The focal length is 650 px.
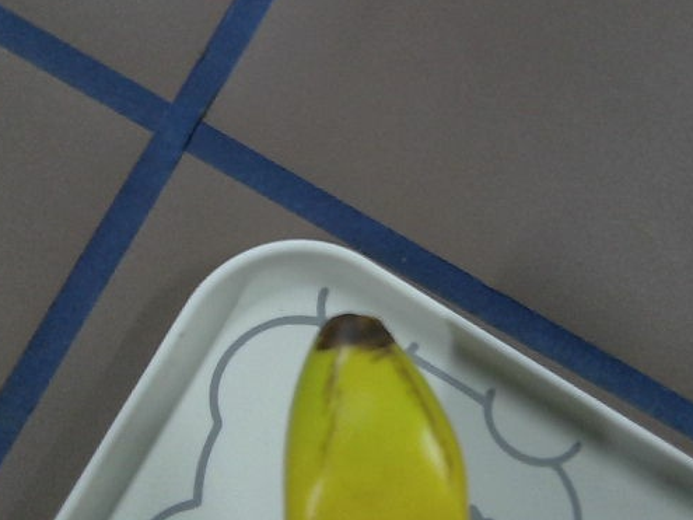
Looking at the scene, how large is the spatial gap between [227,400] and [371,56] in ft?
0.348

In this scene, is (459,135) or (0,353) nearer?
(0,353)

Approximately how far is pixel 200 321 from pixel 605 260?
4.66 inches

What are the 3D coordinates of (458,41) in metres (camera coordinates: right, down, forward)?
(0.033, -0.065, 0.194)

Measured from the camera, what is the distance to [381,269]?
0.568 feet

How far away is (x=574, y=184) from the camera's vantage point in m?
0.196

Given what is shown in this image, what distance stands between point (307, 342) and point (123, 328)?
50mm

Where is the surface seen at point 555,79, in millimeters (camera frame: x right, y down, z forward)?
(62, -54, 197)

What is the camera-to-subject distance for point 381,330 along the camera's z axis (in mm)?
136

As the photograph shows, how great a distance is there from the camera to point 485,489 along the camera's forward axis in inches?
7.25

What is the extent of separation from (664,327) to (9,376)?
0.186 metres

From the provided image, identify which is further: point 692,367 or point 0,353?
point 692,367

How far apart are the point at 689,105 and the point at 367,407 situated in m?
0.149

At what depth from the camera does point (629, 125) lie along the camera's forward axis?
19.9 centimetres

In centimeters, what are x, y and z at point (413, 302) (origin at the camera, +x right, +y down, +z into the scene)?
(1.8, 1.1, 17.9)

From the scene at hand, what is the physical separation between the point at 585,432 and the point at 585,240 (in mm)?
55

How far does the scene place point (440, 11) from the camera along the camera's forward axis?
194mm

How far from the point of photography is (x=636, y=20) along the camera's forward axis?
202mm

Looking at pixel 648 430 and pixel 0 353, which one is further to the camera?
pixel 648 430

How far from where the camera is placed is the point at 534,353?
0.191 m

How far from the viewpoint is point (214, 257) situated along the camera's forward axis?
0.180m
